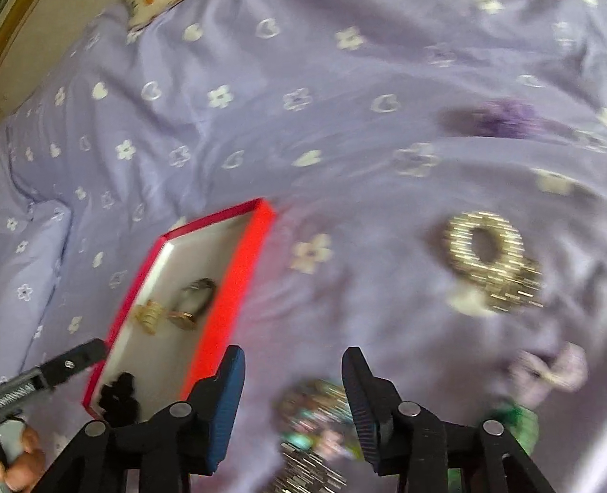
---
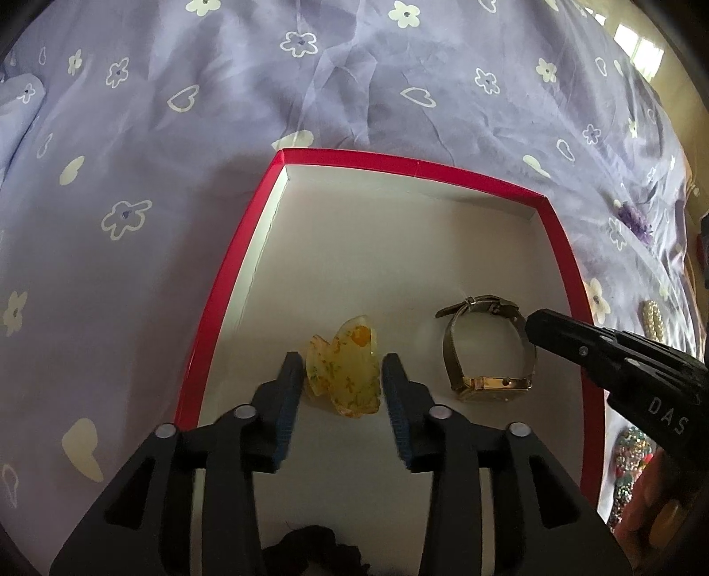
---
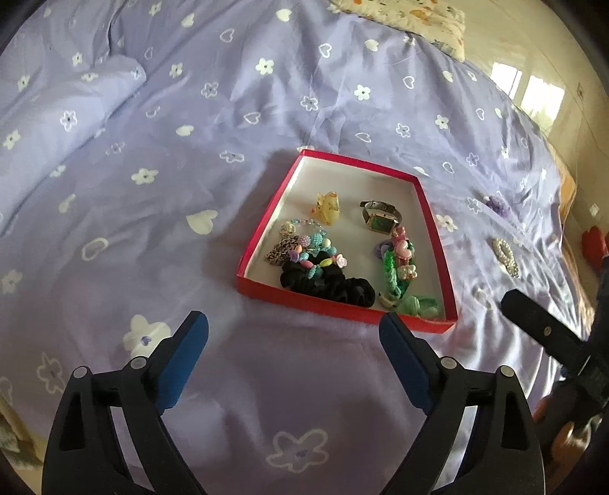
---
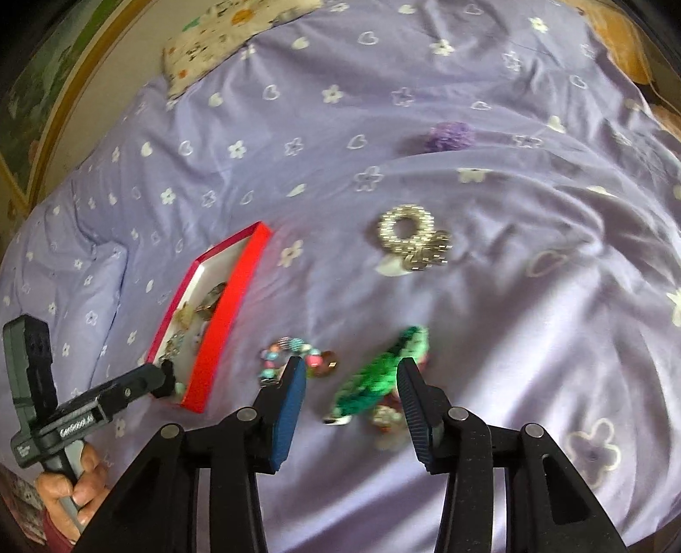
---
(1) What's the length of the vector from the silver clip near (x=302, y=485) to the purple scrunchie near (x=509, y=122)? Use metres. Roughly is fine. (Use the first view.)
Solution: The straight-line distance between the silver clip near (x=302, y=485) and the purple scrunchie near (x=509, y=122) is 0.37 m.
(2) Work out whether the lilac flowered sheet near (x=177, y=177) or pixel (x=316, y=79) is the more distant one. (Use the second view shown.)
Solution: Checking the lilac flowered sheet near (x=177, y=177) against pixel (x=316, y=79), the farther from the camera turns out to be pixel (x=316, y=79).
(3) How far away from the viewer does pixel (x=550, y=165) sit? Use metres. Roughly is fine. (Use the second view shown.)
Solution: Judging by eye, pixel (x=550, y=165) is 0.22 m from the camera.
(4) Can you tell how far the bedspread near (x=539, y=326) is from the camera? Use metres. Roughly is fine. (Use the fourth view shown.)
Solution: The bedspread near (x=539, y=326) lies at roughly 0.13 m from the camera.
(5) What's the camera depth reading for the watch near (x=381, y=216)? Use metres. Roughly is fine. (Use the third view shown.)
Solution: Along the camera's viewing axis, the watch near (x=381, y=216) is 0.28 m out.
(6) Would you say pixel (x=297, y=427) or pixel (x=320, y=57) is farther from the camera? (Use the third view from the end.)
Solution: Between pixel (x=297, y=427) and pixel (x=320, y=57), the one lying at greater depth is pixel (x=320, y=57).
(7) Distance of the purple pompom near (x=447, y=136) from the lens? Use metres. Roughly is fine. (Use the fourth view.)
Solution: The purple pompom near (x=447, y=136) lies at roughly 0.31 m from the camera.
